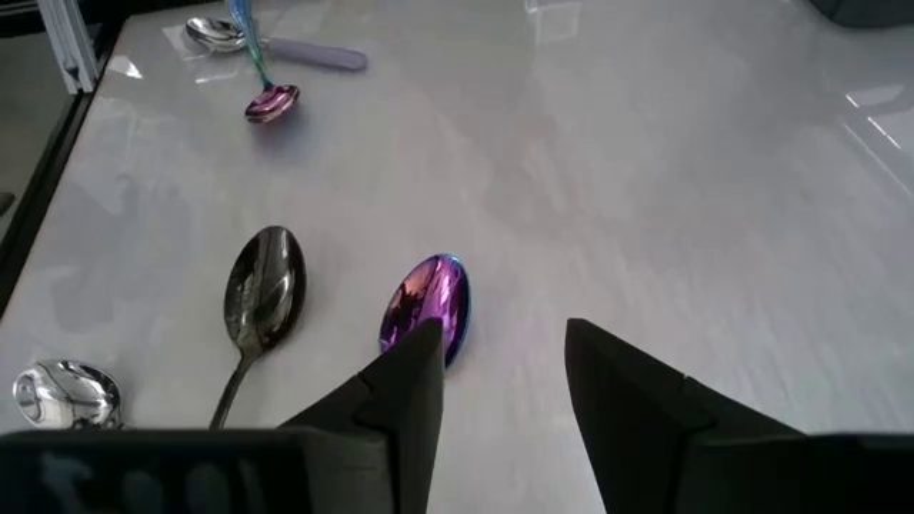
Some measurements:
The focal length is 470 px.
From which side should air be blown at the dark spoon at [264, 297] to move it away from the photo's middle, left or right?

Right.

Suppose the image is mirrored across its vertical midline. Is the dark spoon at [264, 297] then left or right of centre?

Right.

